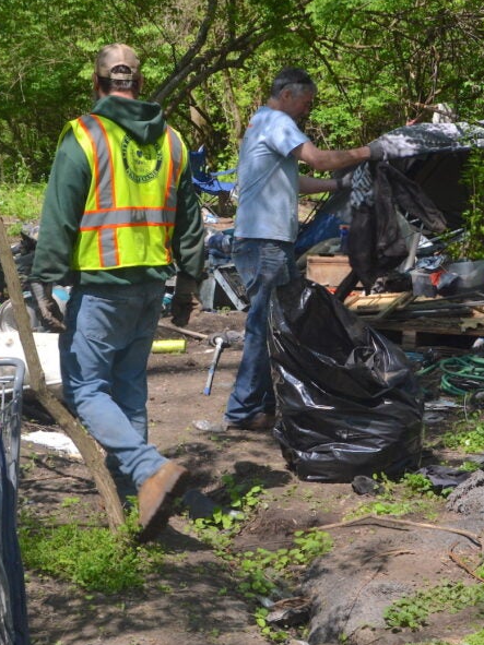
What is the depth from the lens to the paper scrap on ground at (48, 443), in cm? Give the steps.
Opposite edges: (21, 435), (81, 456)
Real span across the line of sight ~ 37.2 cm
Span in the image = sqrt((81 - 21)**2 + (456 - 435)**2) = 64 px
Focal length ~ 1130 px
Distance from the camera = focal length * real span / span in the image = 1130 * 37.2 / 64 = 656.8 cm
